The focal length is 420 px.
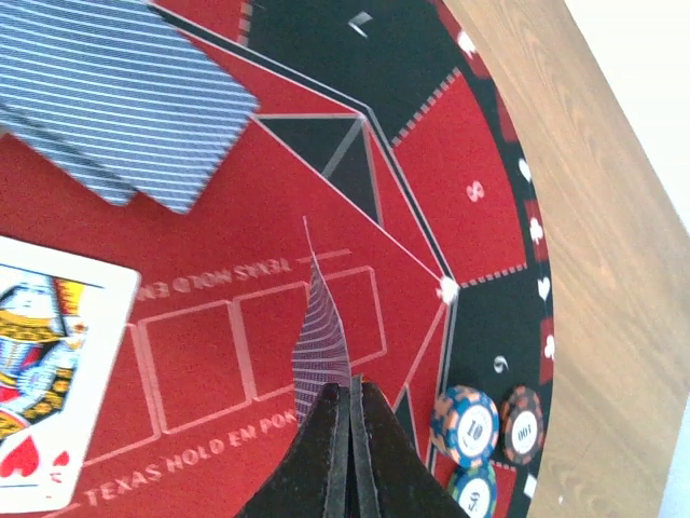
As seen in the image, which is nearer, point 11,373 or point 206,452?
point 11,373

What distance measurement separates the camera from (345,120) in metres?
0.211

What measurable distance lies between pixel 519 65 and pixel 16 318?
1.031 ft

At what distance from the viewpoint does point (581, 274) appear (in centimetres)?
32.3

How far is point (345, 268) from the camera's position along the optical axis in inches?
8.23

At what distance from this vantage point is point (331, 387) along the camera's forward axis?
8.9 centimetres

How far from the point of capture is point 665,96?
361mm

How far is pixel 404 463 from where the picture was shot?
6.0cm

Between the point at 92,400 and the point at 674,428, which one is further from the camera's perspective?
the point at 674,428

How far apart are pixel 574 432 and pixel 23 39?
0.385 m

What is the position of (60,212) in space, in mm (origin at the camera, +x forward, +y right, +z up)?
(147, -101, 17)

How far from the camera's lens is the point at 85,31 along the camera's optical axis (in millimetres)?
149

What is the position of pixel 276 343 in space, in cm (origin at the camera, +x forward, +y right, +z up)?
(18.8, -3.1, -3.7)

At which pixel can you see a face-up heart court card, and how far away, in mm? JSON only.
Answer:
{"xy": [43, 390], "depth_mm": 140}

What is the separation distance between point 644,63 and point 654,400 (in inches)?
11.74

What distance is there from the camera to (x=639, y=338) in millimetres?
371

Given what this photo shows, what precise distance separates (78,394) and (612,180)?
39.6 centimetres

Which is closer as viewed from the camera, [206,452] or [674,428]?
[206,452]
